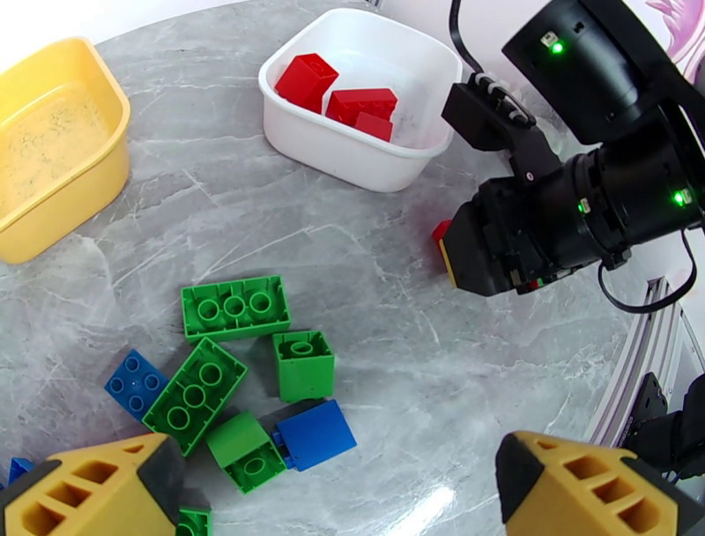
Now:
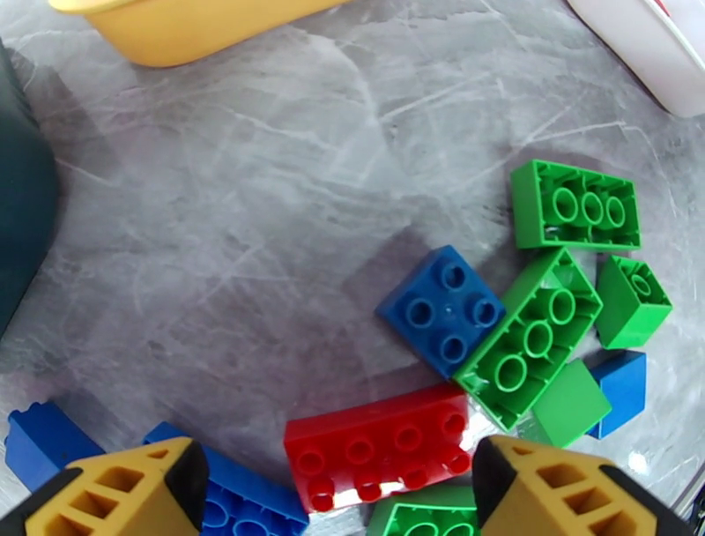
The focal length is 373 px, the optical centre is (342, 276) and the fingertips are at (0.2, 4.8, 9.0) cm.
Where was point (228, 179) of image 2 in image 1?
[46, 328]
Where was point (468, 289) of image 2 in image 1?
[142, 370]
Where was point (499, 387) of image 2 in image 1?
[172, 427]
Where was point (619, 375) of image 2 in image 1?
[297, 419]
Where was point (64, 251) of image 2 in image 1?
out of view
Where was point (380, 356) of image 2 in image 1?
[120, 418]
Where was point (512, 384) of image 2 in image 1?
[181, 425]
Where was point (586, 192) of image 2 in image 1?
[230, 297]
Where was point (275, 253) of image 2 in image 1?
[67, 366]
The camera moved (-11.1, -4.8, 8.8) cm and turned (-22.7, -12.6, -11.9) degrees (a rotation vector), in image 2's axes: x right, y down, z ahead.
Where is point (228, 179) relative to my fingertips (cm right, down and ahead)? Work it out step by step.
Match in image 1: (46, 328)
Lens distortion: too large to triangulate
Estimated depth ≈ 13.1 cm
Right of the camera ≈ -4.2 cm
Down from the camera ≈ -3.6 cm
From the fingertips = (right, down, depth) - fingertips = (-4.2, -3.6, 13.1) - (0.2, 4.8, 9.0) = (-4.4, -8.4, 4.1) cm
Between the fingers? no
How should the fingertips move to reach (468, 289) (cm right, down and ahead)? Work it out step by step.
Match in image 1: (142, 370)
Lens distortion: too large to triangulate
Estimated depth ≈ 11.7 cm
Right of the camera = (x - centre x) * depth / focal length = (468 - 342) * 11.7 / 373 = 4.0 cm
Down from the camera = (y - centre y) * depth / focal length = (289 - 276) * 11.7 / 373 = 0.4 cm
From the fingertips = (right, down, depth) - fingertips = (4.0, 0.4, 11.7) - (0.2, 4.8, 9.0) = (3.8, -4.4, 2.7) cm
Between the fingers? no
